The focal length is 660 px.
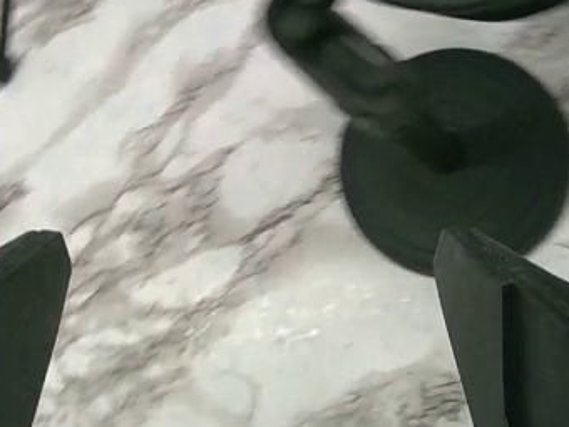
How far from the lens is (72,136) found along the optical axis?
41.7cm

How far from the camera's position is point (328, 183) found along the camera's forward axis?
0.34 metres

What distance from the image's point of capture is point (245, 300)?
1.164ft

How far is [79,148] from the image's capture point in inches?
16.28

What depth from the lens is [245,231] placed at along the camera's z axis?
359 mm

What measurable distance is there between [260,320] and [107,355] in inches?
3.96

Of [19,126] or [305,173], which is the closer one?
[305,173]

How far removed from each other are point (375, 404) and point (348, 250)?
0.243ft

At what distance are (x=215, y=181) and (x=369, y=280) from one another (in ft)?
0.34

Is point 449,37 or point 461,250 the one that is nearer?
point 461,250

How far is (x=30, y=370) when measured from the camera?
0.422ft

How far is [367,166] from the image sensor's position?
32.0 cm

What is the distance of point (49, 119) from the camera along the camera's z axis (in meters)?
0.43

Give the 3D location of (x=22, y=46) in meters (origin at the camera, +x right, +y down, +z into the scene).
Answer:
(-0.182, -0.116, 0.446)

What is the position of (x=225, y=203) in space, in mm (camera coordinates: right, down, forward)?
(-33, -6, 366)

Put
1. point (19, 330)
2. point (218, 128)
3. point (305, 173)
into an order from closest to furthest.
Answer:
point (19, 330), point (305, 173), point (218, 128)

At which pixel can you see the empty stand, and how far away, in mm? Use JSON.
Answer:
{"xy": [459, 154], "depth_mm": 298}

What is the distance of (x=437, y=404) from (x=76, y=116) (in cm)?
27.6
